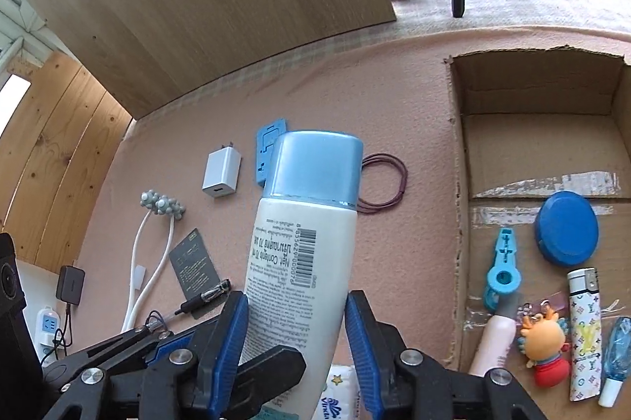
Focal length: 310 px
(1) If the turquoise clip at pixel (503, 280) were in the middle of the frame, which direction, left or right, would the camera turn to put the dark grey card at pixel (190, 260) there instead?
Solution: Left
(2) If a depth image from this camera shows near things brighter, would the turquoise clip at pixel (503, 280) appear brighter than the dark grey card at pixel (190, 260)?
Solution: Yes
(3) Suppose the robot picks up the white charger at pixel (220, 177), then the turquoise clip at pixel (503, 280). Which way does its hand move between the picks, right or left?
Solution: Right
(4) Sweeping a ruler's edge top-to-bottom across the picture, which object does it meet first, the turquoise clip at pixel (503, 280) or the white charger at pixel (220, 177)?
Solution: The white charger
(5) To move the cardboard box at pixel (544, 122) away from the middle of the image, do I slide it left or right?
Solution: Right
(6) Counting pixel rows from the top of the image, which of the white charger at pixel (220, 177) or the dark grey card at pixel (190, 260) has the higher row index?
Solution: The dark grey card
